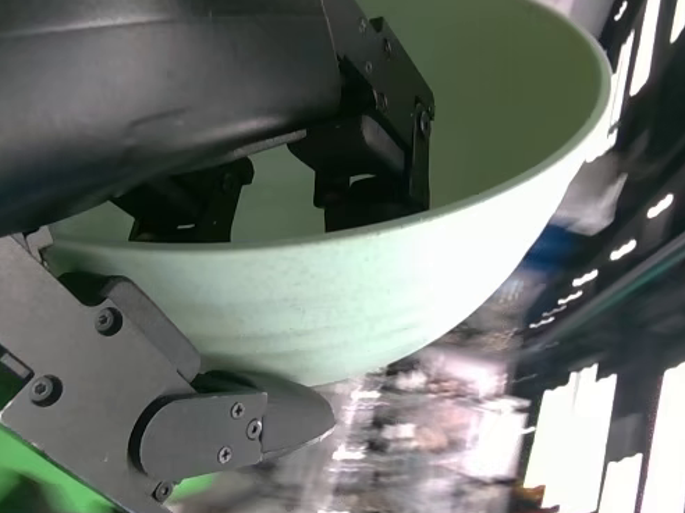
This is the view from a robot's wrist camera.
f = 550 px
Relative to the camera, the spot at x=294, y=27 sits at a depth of 0.08 m.
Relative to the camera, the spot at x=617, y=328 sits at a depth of 4.50 m.
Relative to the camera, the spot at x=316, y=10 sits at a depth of 0.08 m.
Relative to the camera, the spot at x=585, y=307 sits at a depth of 4.88 m.
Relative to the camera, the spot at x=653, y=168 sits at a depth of 4.54 m.
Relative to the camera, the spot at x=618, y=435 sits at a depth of 4.13 m.
